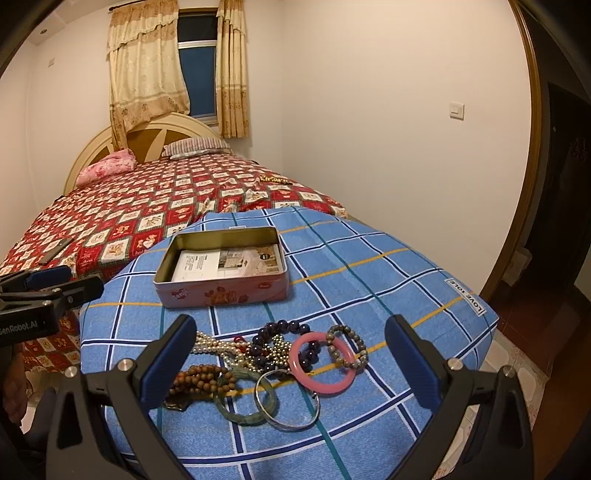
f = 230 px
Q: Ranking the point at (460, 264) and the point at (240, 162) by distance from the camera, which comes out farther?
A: The point at (240, 162) is further away.
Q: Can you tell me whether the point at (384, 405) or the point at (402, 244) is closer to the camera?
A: The point at (384, 405) sits closer.
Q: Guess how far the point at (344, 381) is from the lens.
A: I'd say 204 mm.
